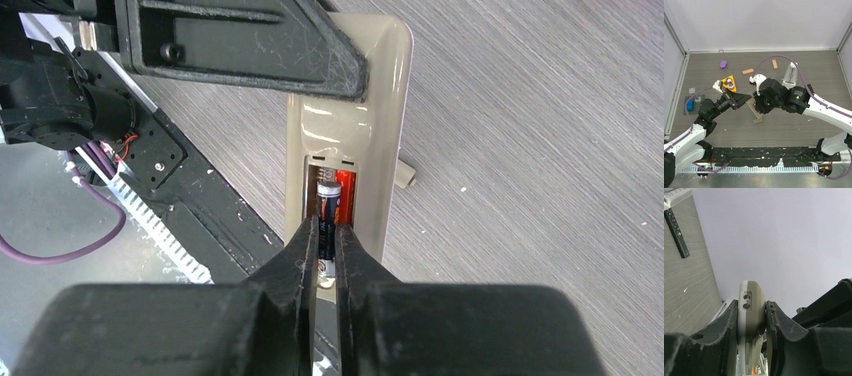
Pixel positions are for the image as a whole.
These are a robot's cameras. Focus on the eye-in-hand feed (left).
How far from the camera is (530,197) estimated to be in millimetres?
348

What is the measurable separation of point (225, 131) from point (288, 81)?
11.99 inches

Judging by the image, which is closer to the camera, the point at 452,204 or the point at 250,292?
the point at 250,292

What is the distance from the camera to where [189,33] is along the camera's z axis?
12.5 cm

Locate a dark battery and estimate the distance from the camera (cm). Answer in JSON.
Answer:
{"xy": [329, 206], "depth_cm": 14.2}

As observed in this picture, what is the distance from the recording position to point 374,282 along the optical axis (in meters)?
0.08

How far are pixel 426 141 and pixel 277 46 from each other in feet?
0.88

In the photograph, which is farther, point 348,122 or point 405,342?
point 348,122

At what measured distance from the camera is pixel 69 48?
43.2cm

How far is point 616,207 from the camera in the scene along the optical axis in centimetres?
33.4

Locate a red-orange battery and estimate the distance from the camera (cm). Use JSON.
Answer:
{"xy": [348, 196], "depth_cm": 14.6}

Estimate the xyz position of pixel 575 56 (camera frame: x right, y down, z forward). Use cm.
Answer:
(23.6, -12.9, 32.7)

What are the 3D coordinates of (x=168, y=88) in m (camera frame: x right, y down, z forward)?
(-0.203, -0.124, 0.413)

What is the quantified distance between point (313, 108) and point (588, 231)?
345 mm

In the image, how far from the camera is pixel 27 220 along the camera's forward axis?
0.47 meters

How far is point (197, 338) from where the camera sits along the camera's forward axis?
31 mm

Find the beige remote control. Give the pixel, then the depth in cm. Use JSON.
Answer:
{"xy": [386, 117], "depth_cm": 13.1}

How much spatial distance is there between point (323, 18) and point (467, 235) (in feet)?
1.01

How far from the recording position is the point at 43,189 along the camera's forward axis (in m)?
0.46

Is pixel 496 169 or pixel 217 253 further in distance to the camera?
pixel 217 253
